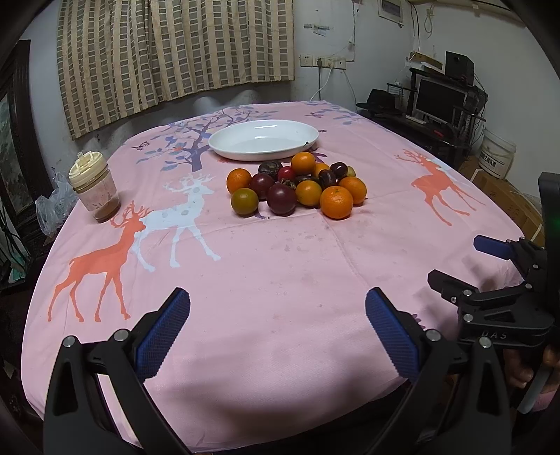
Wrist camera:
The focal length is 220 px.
If the monitor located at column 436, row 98 shifted slightly right in the frame, would the horizontal distance between the monitor and the orange located at column 337, row 203 shrink?
no
With a horizontal ruler's zero at the left edge of the photo, which has the larger reading, the jar or the monitor?
the monitor
Looking through the back of a transparency of this image, is the jar on the right or left of the orange located at column 337, row 203?
right
